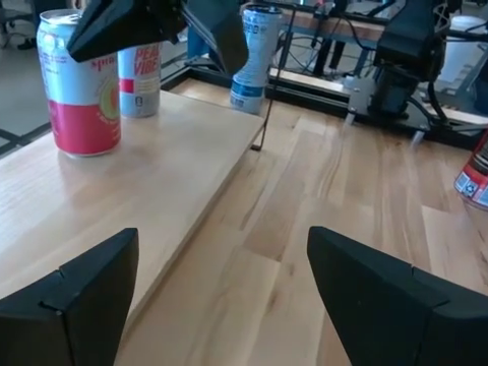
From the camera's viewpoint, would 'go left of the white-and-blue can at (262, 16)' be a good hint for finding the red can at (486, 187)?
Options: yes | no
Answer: no
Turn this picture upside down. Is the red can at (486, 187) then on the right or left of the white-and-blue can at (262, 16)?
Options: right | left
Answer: left
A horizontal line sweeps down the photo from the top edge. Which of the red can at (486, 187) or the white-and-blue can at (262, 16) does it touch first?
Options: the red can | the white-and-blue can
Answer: the white-and-blue can
